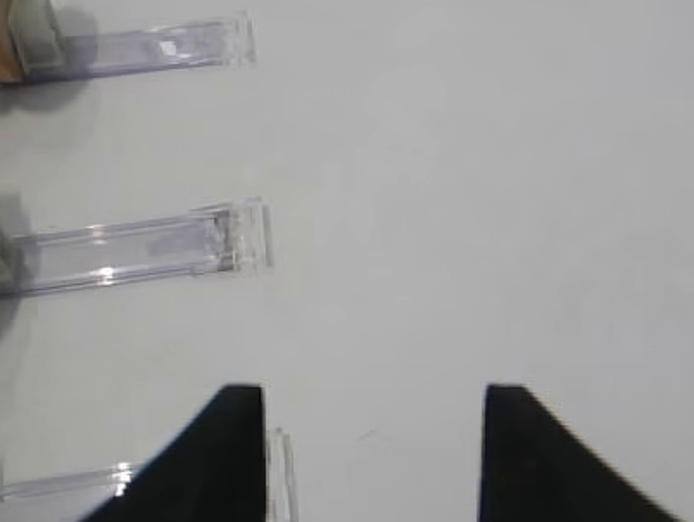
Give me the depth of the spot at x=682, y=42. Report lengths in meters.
0.468 m.
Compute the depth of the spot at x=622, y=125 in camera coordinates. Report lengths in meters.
Around 0.436 m.
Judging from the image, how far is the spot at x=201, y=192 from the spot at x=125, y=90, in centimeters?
Somewhere around 9.1 cm.
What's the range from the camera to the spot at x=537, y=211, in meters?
Close to 0.408 m.
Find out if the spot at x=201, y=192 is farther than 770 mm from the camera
no
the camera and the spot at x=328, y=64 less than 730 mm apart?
yes
